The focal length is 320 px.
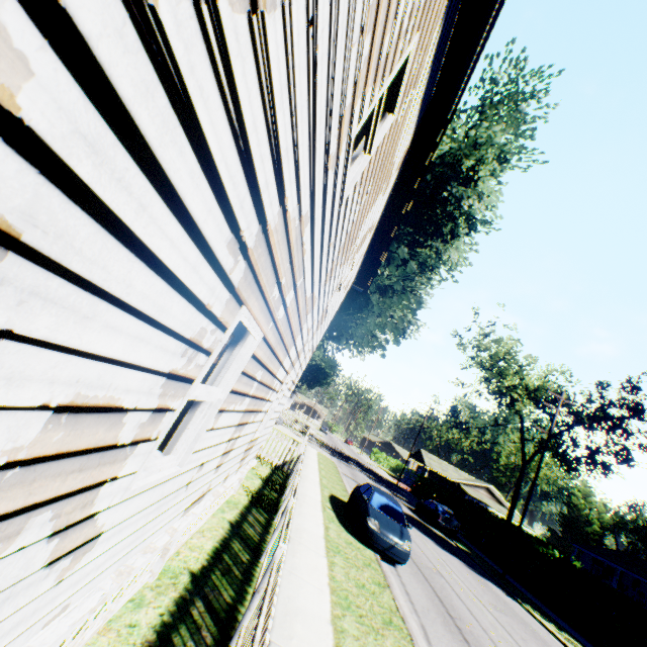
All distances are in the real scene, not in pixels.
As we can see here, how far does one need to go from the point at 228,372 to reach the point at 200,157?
8.11 feet

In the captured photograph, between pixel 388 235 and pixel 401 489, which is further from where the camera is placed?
pixel 401 489

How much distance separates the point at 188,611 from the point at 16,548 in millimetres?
4188

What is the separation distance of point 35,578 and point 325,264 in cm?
428

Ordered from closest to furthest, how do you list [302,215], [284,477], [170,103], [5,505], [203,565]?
[170,103], [5,505], [302,215], [203,565], [284,477]

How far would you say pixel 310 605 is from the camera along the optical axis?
592 cm

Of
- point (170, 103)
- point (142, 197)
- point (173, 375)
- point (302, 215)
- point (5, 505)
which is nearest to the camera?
point (170, 103)

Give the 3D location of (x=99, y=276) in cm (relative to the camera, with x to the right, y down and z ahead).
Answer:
(-80, -17, 115)

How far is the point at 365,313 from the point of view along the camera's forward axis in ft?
61.1

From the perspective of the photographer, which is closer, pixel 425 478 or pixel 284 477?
pixel 284 477

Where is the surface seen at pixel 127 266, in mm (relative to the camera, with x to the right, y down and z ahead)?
(-756, -221, 1250)

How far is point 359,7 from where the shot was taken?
1.97 m

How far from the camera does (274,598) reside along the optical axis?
130 inches

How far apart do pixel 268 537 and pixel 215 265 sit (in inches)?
324

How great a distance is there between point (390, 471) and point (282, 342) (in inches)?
3022

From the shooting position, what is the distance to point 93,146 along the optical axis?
911mm

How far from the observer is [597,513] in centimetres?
6769

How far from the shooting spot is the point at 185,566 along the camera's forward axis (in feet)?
17.3

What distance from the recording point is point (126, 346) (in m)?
1.48

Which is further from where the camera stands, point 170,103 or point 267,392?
point 267,392

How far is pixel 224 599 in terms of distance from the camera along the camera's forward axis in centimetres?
501

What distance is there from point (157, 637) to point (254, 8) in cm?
577

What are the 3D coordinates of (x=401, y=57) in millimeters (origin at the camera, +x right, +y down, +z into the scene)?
(814, -2766, 3359)
